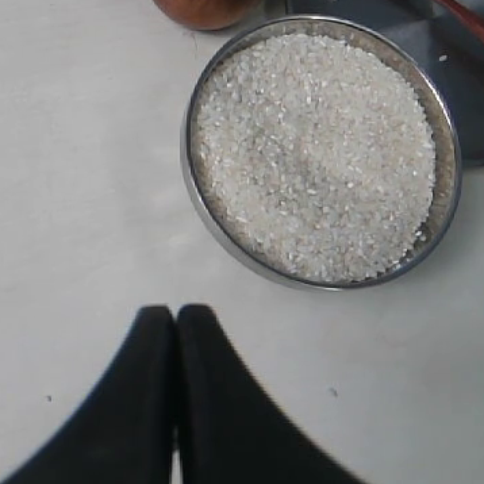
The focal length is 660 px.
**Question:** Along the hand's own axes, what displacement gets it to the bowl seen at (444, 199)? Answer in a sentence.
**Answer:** In the gripper frame, the offset from the fingertips to the bowl seen at (444, 199) is 132 millimetres to the right, 51 millimetres down and 199 millimetres forward.

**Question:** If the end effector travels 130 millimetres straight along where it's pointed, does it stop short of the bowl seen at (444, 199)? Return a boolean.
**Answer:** True

